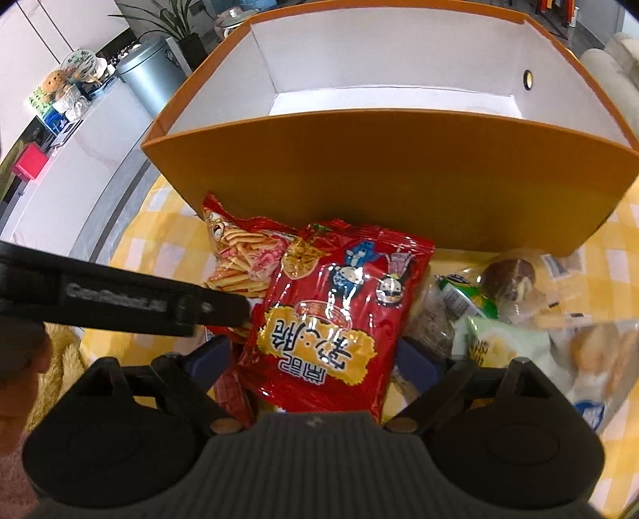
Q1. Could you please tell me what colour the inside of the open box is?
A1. White

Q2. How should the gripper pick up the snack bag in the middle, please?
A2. Gently, without crushing the contents

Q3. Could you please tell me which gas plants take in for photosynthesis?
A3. Carbon dioxide

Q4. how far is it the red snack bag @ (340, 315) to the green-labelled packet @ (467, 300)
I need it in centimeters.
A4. 7.9 cm

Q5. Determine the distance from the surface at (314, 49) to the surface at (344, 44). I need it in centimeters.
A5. 3.3 cm

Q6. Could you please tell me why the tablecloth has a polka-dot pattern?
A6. The tablecloth actually has a checked pattern, not polka dots.

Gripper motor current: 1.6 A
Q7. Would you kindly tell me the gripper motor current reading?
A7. 1.6 A

